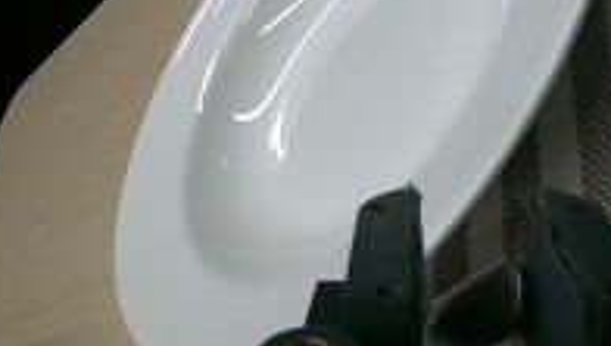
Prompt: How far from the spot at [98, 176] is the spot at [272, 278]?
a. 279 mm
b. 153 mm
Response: a.

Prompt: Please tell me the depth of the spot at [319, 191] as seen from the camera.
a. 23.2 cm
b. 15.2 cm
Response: a.

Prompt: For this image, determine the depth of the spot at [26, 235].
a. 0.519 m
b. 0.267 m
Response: a.

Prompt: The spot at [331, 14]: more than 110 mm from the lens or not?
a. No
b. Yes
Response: b.

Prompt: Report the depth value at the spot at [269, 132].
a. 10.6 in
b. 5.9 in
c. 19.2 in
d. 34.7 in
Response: a.

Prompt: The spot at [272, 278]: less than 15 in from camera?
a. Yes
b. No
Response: a.

